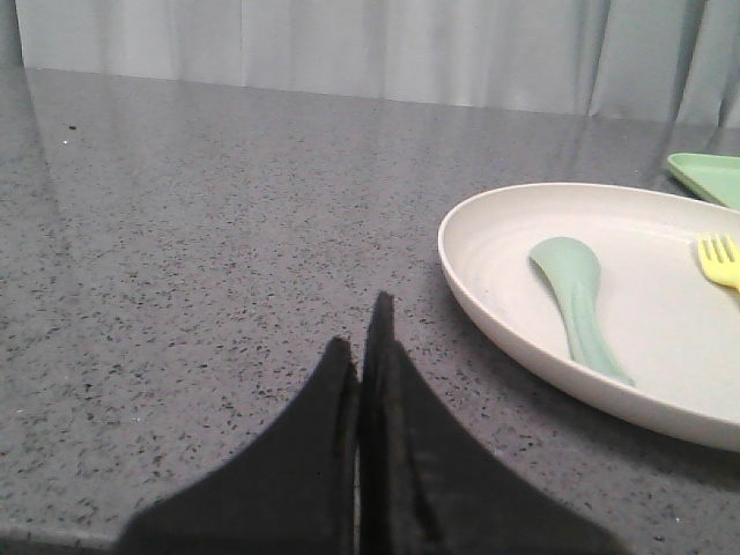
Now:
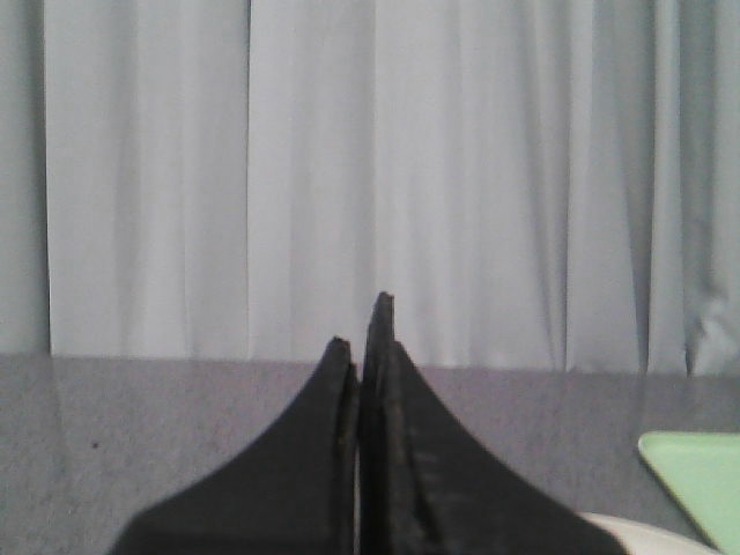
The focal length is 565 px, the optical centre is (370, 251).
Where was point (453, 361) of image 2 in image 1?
[467, 100]
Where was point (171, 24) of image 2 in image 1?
out of view
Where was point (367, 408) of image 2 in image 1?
on the gripper
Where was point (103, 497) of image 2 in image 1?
[83, 161]
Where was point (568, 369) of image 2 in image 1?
[591, 113]
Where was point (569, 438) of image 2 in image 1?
[590, 159]
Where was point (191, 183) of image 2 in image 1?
out of view
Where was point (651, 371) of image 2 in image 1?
[680, 121]
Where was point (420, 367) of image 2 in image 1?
[430, 105]
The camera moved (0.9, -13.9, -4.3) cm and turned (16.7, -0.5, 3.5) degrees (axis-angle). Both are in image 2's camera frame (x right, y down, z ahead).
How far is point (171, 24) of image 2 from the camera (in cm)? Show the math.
Same point in image 1: out of view, so can't triangulate
Estimated depth ≈ 76.0 cm
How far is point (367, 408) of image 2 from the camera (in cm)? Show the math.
Same point in image 1: it moves with the camera, so can't triangulate
Estimated depth ≈ 11.4 cm
